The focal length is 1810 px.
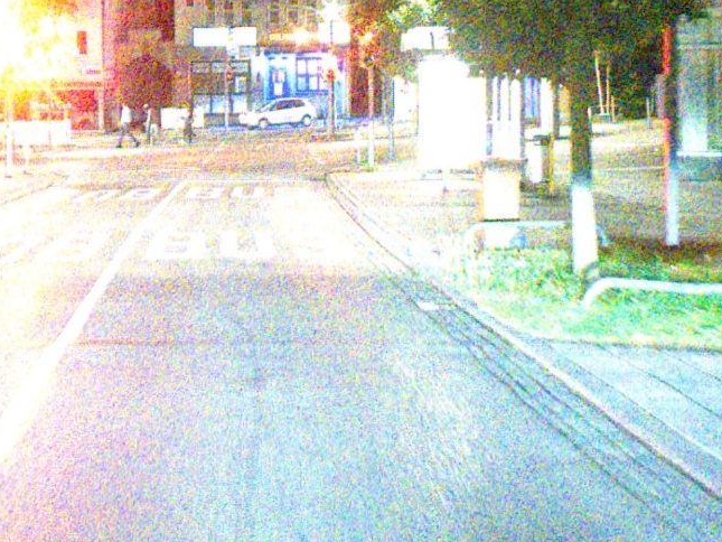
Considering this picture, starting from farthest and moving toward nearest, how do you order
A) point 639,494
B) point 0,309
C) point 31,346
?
point 0,309, point 31,346, point 639,494

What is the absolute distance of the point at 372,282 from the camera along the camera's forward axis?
1679 centimetres

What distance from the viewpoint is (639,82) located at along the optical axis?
70103mm

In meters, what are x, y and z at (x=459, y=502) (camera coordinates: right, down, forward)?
(0.39, 0.89, 7.47)

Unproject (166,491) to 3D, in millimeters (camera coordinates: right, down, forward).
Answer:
(-812, 869, 7575)

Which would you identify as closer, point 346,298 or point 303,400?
point 303,400

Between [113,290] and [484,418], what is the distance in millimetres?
7229

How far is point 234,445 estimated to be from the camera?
859 cm

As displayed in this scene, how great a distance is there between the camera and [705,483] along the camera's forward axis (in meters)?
7.86

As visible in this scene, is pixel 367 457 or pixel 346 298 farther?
pixel 346 298

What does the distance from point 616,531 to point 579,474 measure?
1.02m

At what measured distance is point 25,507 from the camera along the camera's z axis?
7.16 metres

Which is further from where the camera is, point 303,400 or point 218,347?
point 218,347

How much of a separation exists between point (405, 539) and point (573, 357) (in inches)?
188

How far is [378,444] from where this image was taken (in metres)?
8.68

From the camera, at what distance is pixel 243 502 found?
23.9 ft

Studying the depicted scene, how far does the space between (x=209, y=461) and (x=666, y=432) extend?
7.21ft

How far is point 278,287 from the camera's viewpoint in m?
16.1

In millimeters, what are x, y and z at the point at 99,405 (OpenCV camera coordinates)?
(-1413, 694, 9742)

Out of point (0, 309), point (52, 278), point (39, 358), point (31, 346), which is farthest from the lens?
point (52, 278)

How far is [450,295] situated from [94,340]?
13.3 feet

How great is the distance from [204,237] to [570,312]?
10.3 m

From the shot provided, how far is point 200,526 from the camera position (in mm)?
7036
